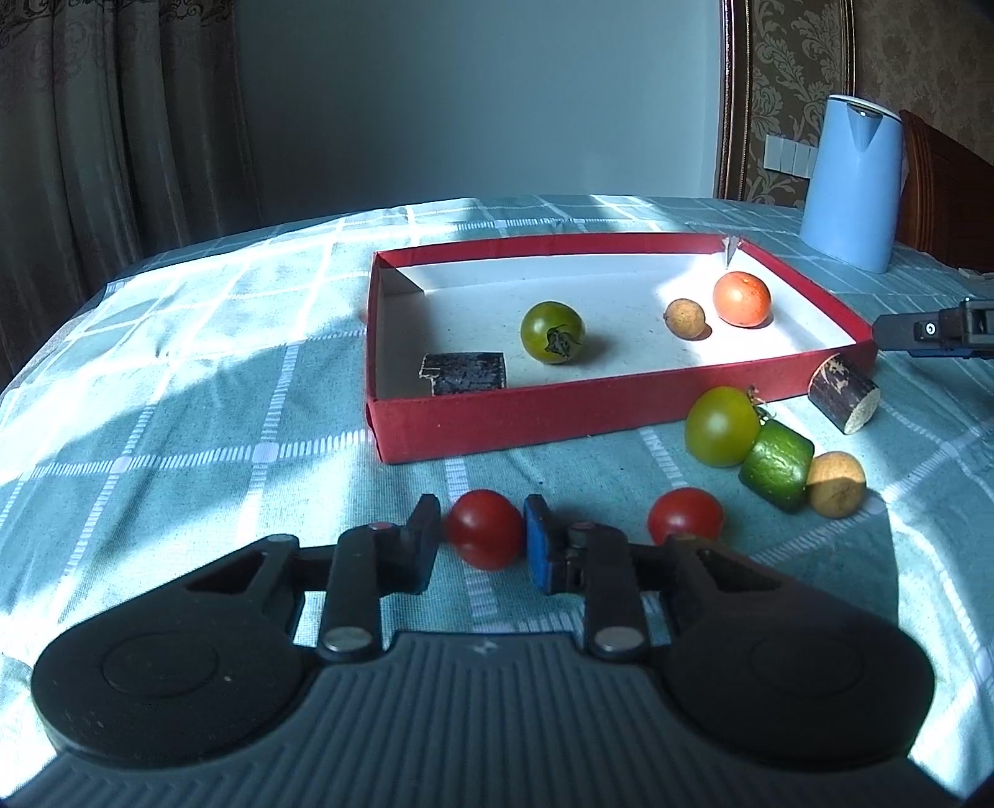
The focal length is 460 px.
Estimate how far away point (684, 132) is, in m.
0.941
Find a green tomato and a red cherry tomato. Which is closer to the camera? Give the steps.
Green tomato: at (722, 422), depth ≈ 17.4 cm
Red cherry tomato: at (484, 528), depth ≈ 13.9 cm
Comparison: 13.9 < 17.4
Answer: red cherry tomato
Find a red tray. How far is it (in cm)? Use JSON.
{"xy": [460, 296], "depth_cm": 32.6}
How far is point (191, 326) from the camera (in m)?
0.312
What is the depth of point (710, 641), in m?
0.055
